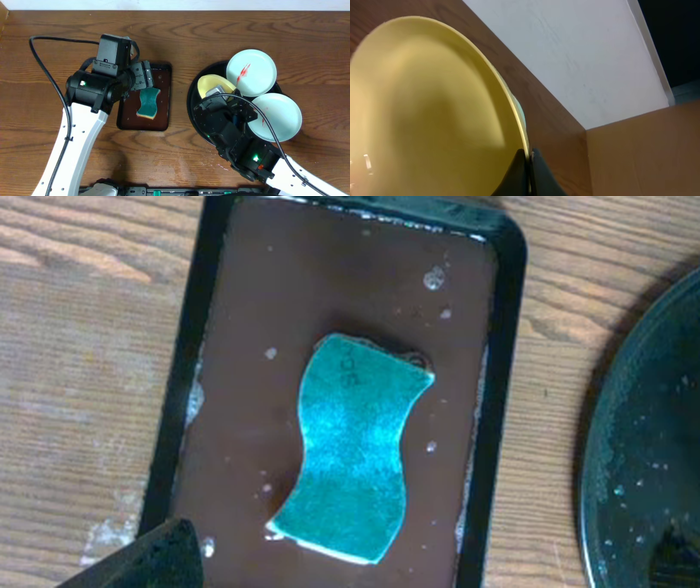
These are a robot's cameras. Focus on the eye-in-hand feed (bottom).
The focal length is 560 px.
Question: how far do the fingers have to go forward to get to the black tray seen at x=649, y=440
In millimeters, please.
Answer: Close to 246 millimeters.

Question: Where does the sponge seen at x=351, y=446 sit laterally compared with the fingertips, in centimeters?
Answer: Roughly 4.2 centimeters to the left.

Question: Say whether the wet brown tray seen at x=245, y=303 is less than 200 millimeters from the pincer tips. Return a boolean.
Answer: false

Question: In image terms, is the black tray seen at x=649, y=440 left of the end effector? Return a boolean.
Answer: false

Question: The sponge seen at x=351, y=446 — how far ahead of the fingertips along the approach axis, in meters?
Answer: About 0.194 meters along the axis.

